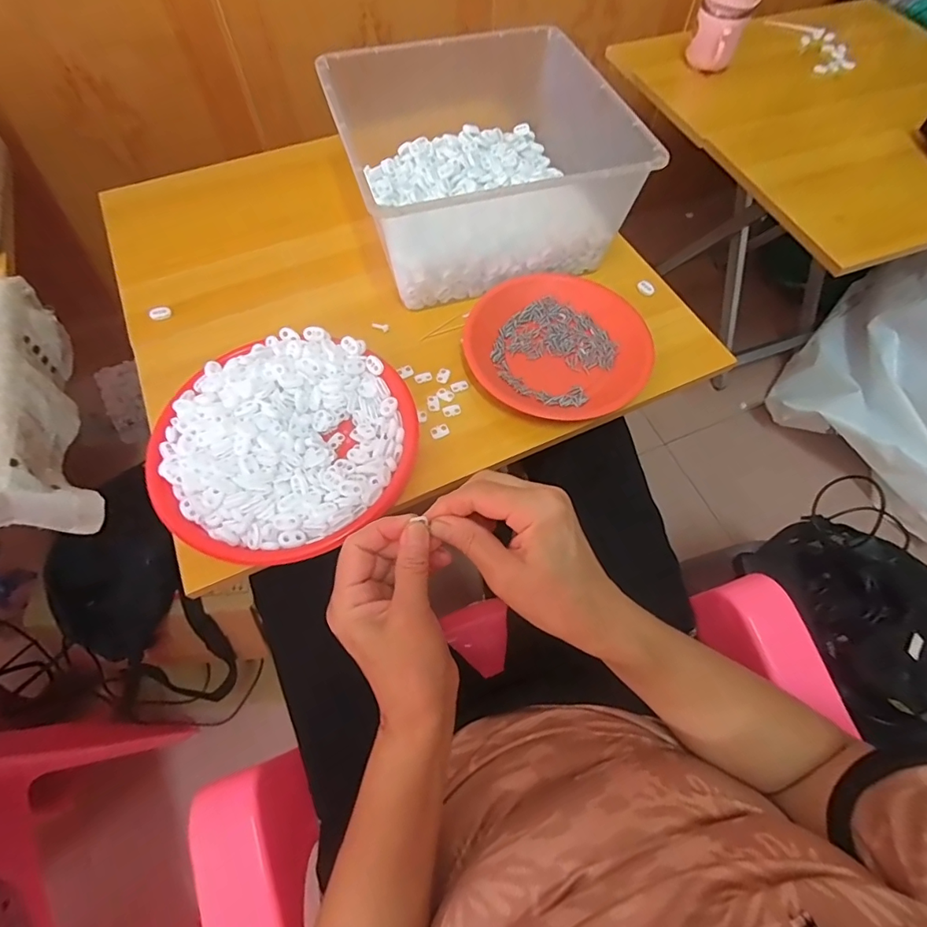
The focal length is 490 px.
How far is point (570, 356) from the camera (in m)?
0.518
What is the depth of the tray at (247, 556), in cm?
46.3
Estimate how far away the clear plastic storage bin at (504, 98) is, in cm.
56.2
